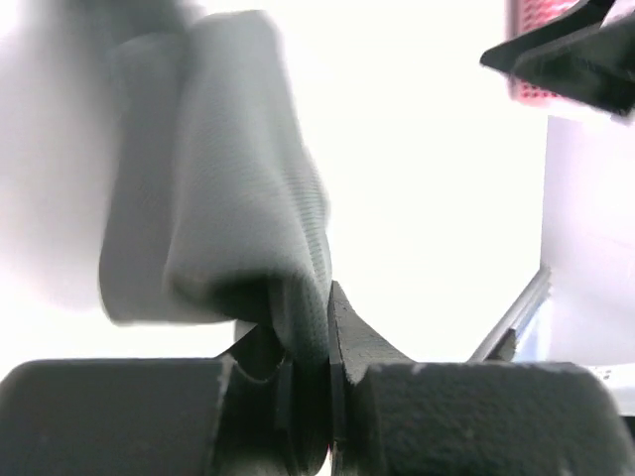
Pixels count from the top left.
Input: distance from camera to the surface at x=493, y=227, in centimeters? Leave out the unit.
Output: 58.9
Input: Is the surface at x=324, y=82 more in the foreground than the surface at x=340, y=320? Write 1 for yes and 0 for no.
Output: 0
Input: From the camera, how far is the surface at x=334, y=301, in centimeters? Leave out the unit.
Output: 11.8
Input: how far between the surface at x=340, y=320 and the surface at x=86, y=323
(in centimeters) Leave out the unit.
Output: 18.8
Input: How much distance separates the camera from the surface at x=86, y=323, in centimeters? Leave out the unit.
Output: 22.3
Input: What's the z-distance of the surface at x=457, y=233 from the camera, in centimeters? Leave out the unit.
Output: 51.3
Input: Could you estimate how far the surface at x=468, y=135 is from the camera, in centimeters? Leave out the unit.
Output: 48.4
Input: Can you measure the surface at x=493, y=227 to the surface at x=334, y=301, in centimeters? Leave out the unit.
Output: 54.0
